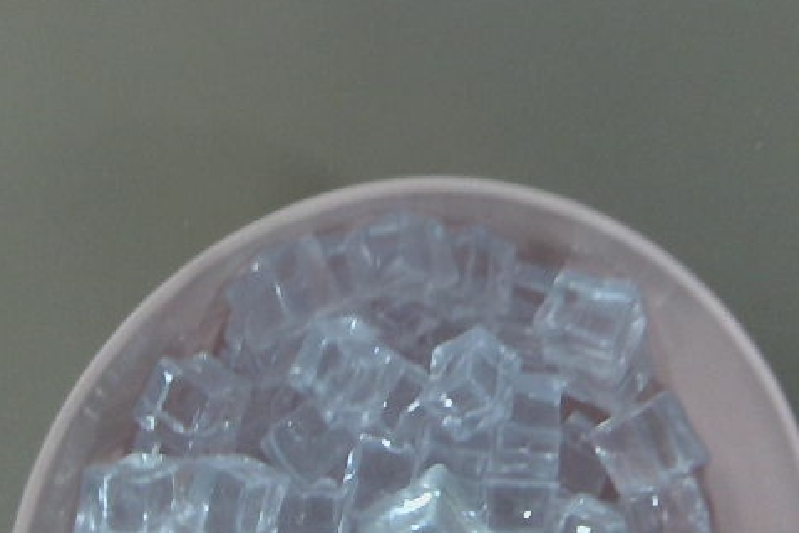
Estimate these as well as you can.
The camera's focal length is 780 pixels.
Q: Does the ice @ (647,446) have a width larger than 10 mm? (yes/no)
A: yes
